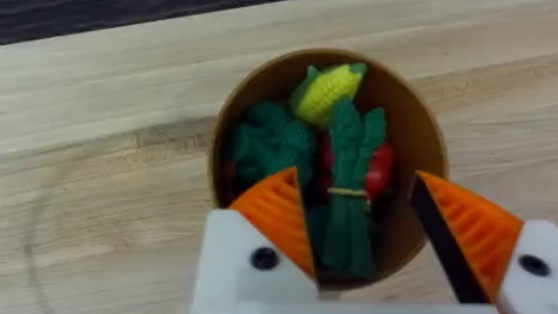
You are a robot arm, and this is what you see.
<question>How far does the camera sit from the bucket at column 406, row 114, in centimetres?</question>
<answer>23.8 cm</answer>
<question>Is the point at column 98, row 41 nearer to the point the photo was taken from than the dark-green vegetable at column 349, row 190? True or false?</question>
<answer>false</answer>
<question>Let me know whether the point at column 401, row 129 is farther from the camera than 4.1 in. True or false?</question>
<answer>true</answer>
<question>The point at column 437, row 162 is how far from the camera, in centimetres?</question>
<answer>22.6 cm</answer>
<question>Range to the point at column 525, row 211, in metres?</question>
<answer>0.328 m</answer>
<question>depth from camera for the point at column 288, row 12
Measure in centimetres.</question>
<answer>32.6 cm</answer>
